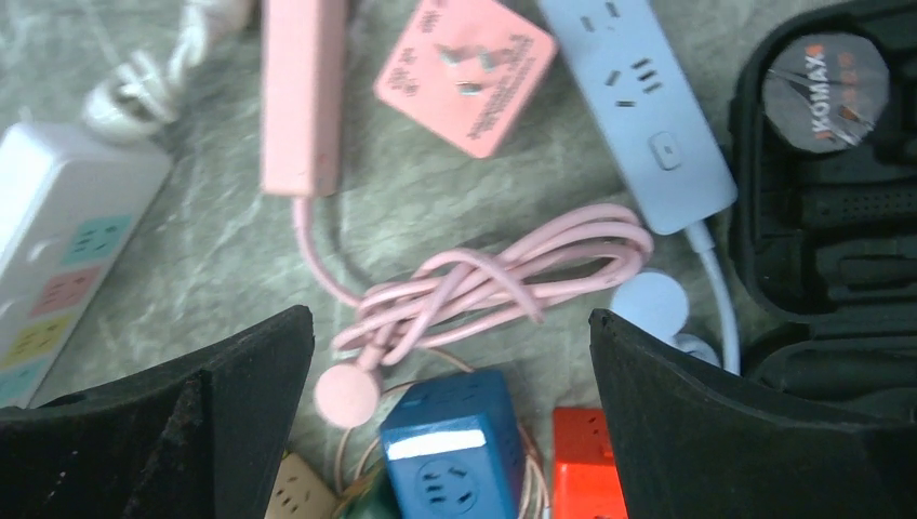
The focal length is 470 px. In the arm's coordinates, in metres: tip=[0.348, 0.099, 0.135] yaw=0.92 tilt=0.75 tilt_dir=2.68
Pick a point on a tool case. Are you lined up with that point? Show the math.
Tool case: at (823, 231)
Where the gripper would land if lowered vertically: (485, 273)
Error right in the image: about 0.164 m
Error up in the image: about 0.019 m
Image right, in the arm's axes = (cos(yaw), sin(yaw)) = (cos(0.92), sin(0.92)) = (0.606, 0.796)
Image up, in the arm's axes = (-sin(yaw), cos(yaw)) = (-0.796, 0.606)
Move = error right * image right + error up * image up = 0.164 * (0.606, 0.796) + 0.019 * (-0.796, 0.606) = (0.084, 0.142) m
New position = tip + move = (0.348, 0.099) + (0.084, 0.142) = (0.432, 0.241) m
Length of the move = sqrt(0.084^2 + 0.142^2) = 0.165 m
Lined up (within 0.02 m)? 0.165 >= 0.02, so no
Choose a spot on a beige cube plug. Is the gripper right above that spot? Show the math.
Beige cube plug: at (310, 492)
Where the gripper would land if lowered vertically: (485, 273)
Error right in the image: about -0.118 m
Error up in the image: about -0.152 m
Image right, in the arm's axes = (cos(yaw), sin(yaw)) = (cos(0.92), sin(0.92)) = (0.606, 0.796)
Image up, in the arm's axes = (-sin(yaw), cos(yaw)) = (-0.796, 0.606)
Move = error right * image right + error up * image up = -0.118 * (0.606, 0.796) + (-0.152) * (-0.796, 0.606) = (0.049, -0.186) m
New position = tip + move = (0.348, 0.099) + (0.049, -0.186) = (0.397, -0.087) m
Length of the move = sqrt(0.049^2 + (-0.186)^2) = 0.192 m
Lined up (within 0.02 m)? 0.192 >= 0.02, so no
